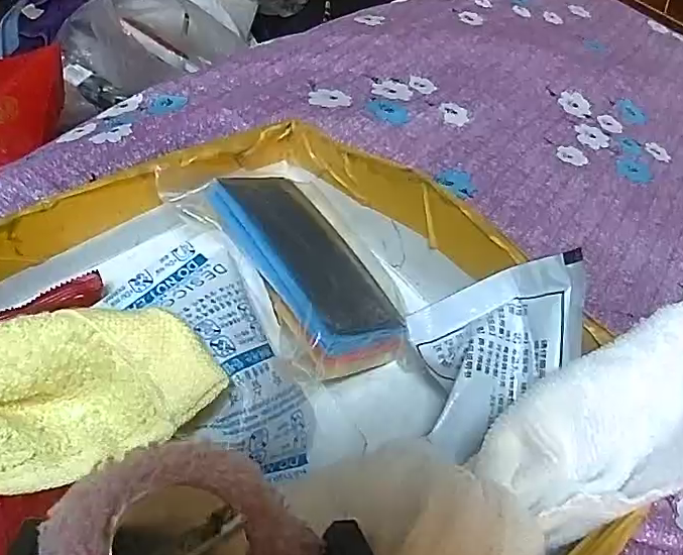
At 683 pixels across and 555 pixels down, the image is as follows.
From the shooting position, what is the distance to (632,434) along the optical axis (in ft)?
0.445

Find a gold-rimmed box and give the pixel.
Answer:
(298,138)

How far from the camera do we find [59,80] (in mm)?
684

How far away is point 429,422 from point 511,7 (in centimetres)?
39.6

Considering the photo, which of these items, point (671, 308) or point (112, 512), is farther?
point (671, 308)

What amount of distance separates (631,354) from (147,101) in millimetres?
252

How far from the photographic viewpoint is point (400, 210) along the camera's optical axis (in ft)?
0.707

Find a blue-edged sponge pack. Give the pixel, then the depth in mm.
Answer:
(303, 264), 189 mm

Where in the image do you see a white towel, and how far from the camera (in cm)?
(619, 406), 13.8 cm

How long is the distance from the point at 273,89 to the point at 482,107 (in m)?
0.117

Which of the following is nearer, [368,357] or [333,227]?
[368,357]

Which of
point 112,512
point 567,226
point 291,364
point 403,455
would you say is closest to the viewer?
point 112,512

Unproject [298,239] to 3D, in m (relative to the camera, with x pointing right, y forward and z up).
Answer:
(-0.014, 0.198, 0.012)

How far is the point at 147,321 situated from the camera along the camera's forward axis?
15.0 cm

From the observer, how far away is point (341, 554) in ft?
0.320

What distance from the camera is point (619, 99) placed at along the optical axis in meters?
0.386

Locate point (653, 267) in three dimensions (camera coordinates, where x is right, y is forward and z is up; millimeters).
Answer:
(149, 269, 10)

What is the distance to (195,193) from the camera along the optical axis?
0.692 ft

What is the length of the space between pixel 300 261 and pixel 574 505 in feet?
0.344

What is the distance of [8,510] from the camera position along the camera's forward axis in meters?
0.127
